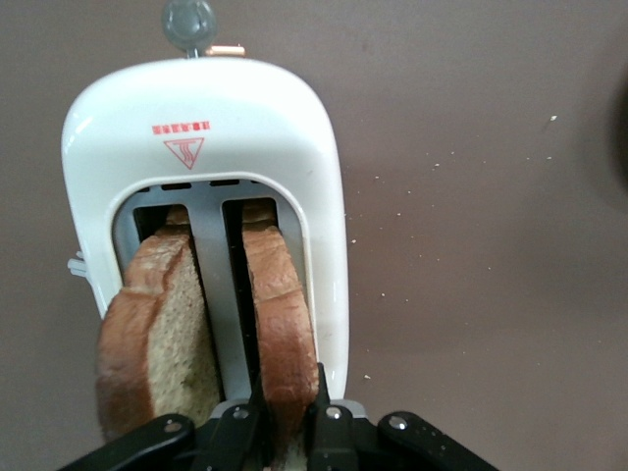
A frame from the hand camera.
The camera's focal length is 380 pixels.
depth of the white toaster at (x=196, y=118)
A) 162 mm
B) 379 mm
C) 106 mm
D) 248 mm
A
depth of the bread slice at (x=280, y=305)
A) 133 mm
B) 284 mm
A
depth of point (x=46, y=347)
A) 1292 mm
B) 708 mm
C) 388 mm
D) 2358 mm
C
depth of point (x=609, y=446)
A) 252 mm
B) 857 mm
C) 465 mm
C
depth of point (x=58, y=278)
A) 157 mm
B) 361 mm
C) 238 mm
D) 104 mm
B
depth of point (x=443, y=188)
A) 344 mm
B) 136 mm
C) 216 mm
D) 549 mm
A
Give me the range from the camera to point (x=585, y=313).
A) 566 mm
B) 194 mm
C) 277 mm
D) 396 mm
D
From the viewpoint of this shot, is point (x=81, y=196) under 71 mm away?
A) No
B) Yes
A
